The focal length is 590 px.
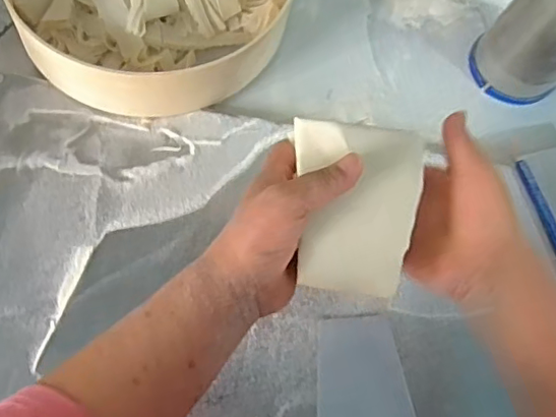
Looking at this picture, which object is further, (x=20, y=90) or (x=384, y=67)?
(x=384, y=67)

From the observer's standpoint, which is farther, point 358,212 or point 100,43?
point 100,43

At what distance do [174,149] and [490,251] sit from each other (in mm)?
298

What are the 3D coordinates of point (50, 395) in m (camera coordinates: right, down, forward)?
(-0.120, 0.097, 0.305)

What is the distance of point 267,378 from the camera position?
51.7 centimetres

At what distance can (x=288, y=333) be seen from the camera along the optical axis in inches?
20.79

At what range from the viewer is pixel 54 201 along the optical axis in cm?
53.1

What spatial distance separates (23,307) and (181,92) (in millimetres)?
245

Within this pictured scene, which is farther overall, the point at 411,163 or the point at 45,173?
the point at 45,173

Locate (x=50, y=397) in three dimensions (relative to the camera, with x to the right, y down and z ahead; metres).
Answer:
(-0.120, 0.098, 0.304)

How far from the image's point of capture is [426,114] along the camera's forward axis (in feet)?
2.033

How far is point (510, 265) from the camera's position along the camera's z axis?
1.296 feet

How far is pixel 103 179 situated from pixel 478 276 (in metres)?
0.335

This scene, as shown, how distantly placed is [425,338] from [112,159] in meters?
0.327

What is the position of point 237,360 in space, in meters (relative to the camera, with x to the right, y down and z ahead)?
(-0.038, 0.129, 0.517)

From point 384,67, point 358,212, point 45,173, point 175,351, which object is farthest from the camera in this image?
point 384,67

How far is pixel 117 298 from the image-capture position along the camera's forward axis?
52.0 cm

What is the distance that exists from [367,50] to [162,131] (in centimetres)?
24.4

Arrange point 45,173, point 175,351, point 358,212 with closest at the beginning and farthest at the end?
1. point 175,351
2. point 358,212
3. point 45,173

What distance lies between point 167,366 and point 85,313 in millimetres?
211

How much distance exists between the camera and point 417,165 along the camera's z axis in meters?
0.407

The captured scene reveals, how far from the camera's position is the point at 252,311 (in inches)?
14.50

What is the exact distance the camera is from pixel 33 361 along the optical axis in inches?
19.37
